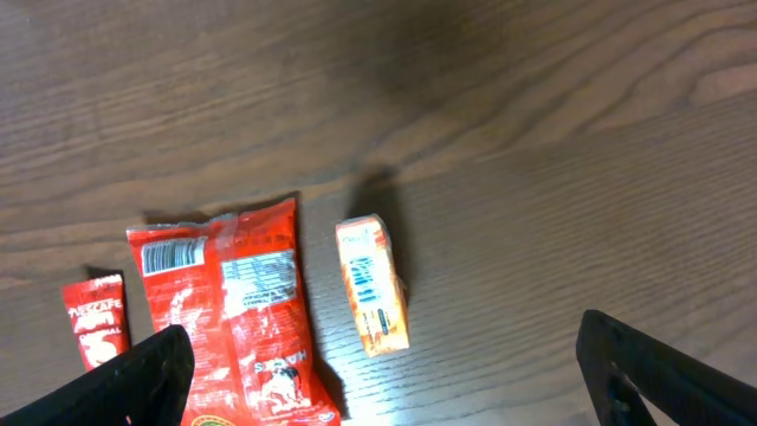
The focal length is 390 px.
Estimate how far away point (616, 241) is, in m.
0.255
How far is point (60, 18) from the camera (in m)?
0.266
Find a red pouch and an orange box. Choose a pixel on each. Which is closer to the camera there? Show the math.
Red pouch: pixel (232, 314), depth ≈ 23.3 cm
Orange box: pixel (374, 301), depth ≈ 20.8 cm
Depths: 20.8 < 23.3
Answer: orange box
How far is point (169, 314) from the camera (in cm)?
23.7
